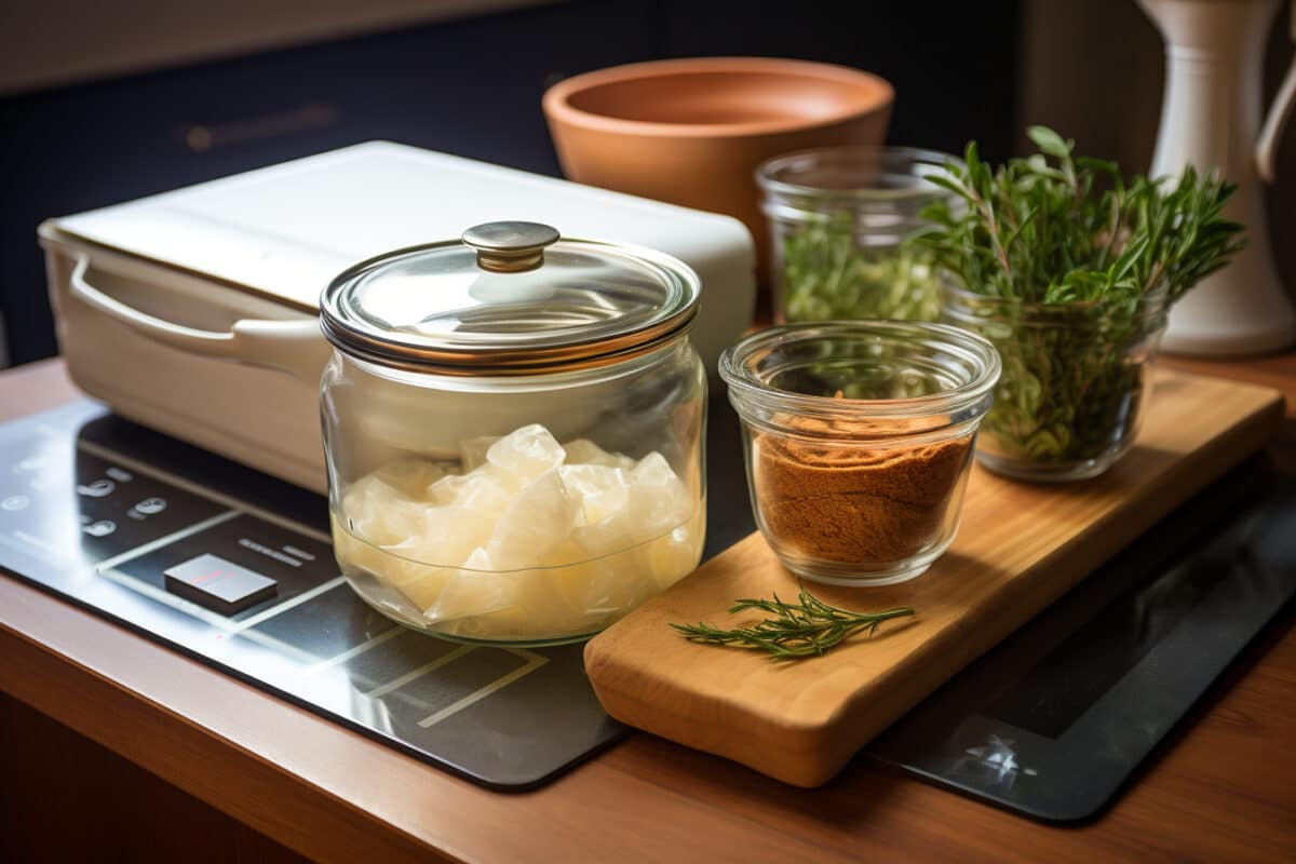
1. check: width of the glass jar at (512, 433) < 8.2 centimetres?
A: Yes
B: No
B
2. Longest visible extent of the terracotta pot at (709, 127)?
A: 16.7 centimetres
B: 9.5 centimetres
A
3. How long does the glass jar lid at (510, 302) measure from end to end?
A: 23.3 centimetres
B: 7.1 centimetres
C: 12.8 centimetres
C
4. The glass jar at (512, 433) from the glass jar with chopped herb at (1069, 293), distance?
A: 6.5 centimetres
B: 3.6 centimetres
C: 21.1 centimetres
D: 11.7 centimetres
C
5. From this photo, how wide is the glass jar with chopped herb at (1069, 293)?
A: 9.9 centimetres
B: 6.5 centimetres
A
6. How far is the glass jar lid at (510, 302) from me, looking through this camera?
A: 47.8 centimetres
B: 71.5 centimetres
C: 107.0 centimetres
B
